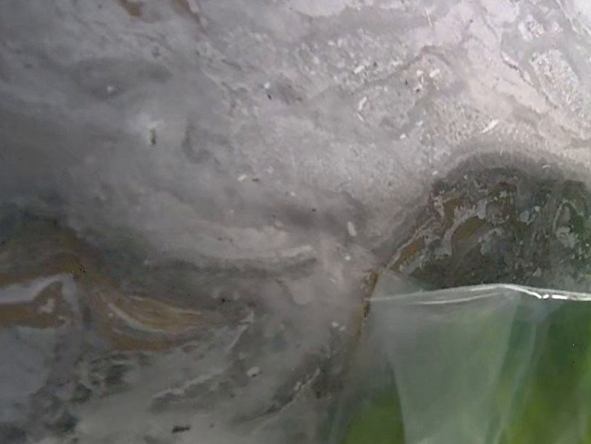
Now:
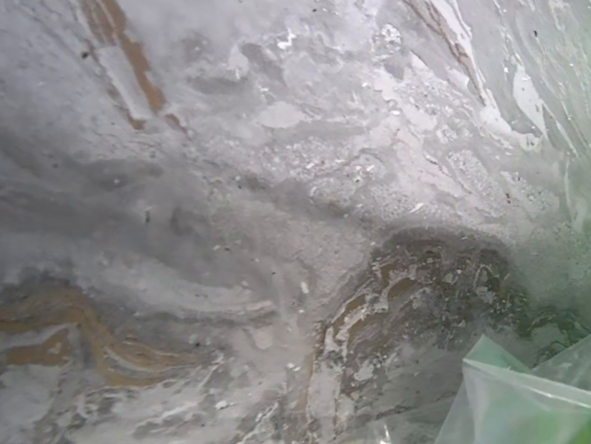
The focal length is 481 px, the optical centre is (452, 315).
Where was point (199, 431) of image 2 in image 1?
[228, 402]
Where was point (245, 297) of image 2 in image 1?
[279, 240]
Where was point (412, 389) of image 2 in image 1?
[480, 351]
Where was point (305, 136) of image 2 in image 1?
[353, 28]
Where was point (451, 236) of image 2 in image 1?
[530, 163]
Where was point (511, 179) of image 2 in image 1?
out of view
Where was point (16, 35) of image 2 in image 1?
out of view
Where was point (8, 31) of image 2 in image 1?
out of view
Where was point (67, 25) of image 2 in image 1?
out of view
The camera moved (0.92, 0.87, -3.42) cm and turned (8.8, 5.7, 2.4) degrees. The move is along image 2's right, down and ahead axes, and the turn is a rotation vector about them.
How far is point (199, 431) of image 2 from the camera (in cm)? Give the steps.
Match in image 1: (228, 402)
Lens distortion: small, but non-square pixels can throw off triangulation
Depth: about 14.5 cm
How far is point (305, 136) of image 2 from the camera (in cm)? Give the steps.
Match in image 1: (353, 28)
Lens distortion: small, but non-square pixels can throw off triangulation
Depth: about 17.2 cm
